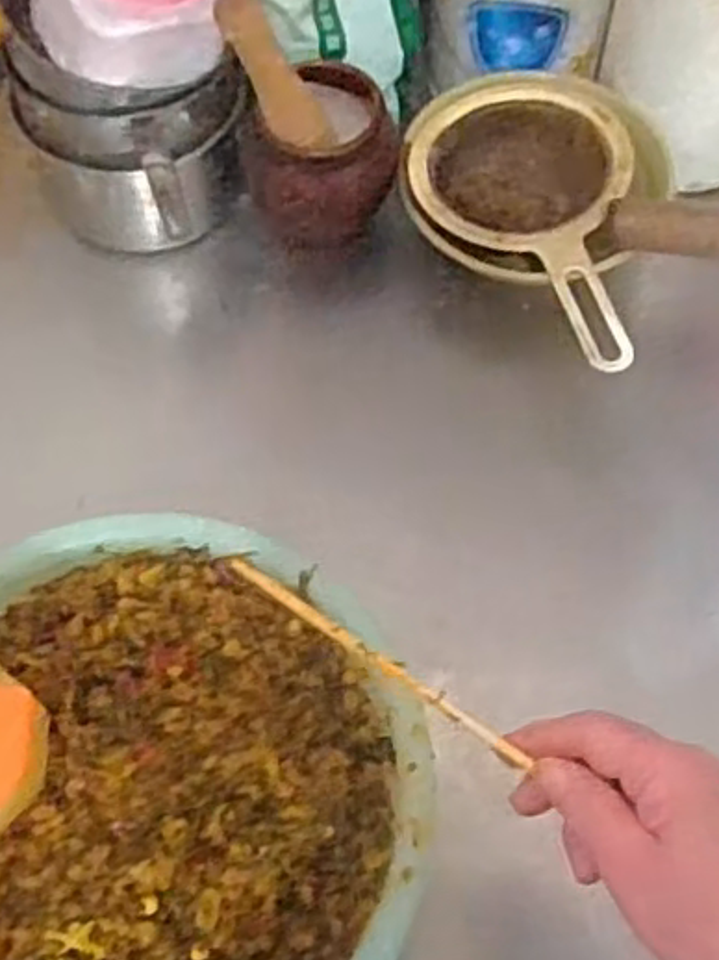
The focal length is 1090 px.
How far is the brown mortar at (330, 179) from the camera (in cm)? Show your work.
Edges: (321, 65), (321, 254)
Actual size: about 12.0 cm
Size in pixels = 254 - 65 = 189 px
Distance = focal length * actual size / size in pixels = 1090 * 12.0 / 189 = 69.2 cm
